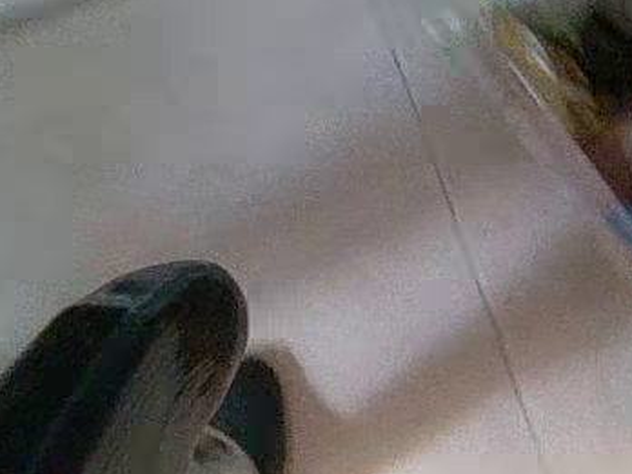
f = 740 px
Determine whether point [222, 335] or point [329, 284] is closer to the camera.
point [222, 335]
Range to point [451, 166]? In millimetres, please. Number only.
644
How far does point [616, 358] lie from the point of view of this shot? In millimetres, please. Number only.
636
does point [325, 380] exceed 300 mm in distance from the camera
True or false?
True.
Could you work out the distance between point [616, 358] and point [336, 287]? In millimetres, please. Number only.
260
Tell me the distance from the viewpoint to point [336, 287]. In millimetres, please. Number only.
655
